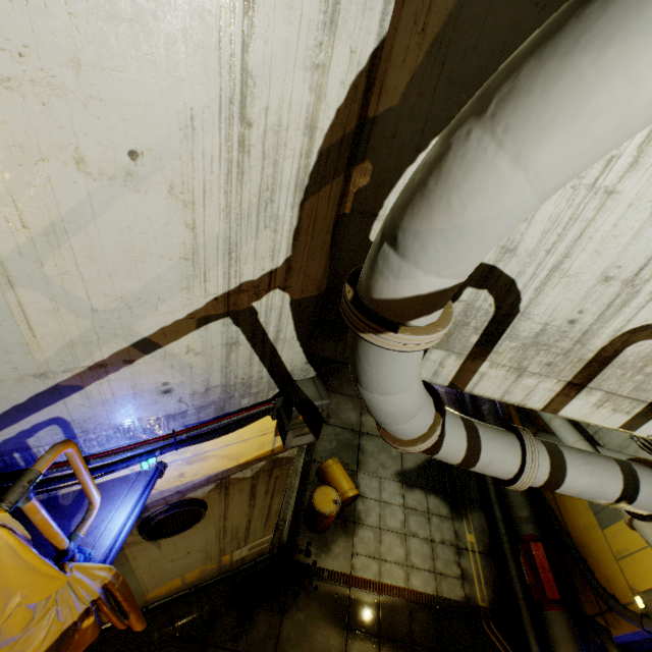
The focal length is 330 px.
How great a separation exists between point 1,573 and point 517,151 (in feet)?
11.1

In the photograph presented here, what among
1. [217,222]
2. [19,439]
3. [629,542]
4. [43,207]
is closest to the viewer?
[43,207]

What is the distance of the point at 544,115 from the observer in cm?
105

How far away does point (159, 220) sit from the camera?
199cm

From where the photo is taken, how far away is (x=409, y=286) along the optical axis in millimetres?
1534

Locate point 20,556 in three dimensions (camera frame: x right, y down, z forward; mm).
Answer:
(-1812, 1370, 1936)

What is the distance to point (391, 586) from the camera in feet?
26.7

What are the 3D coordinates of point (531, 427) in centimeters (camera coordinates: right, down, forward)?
(685, 338, 1088)

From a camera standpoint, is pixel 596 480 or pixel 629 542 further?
pixel 629 542

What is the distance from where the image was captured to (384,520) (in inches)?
368

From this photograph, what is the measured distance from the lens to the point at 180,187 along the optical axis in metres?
1.93

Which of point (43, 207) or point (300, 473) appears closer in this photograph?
point (43, 207)

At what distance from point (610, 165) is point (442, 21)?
1.40 metres

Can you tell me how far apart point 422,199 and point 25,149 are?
1845 millimetres

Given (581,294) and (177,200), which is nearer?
(177,200)

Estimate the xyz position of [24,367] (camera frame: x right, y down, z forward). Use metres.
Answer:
(-2.02, 0.28, 2.19)

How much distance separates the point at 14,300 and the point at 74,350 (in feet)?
1.62

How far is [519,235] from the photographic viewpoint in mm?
2467

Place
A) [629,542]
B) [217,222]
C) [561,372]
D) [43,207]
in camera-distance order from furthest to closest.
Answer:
1. [629,542]
2. [561,372]
3. [217,222]
4. [43,207]

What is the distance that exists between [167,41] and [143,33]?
0.10m

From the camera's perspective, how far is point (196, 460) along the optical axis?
149 inches

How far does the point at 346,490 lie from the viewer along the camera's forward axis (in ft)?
29.5

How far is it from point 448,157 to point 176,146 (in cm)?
144
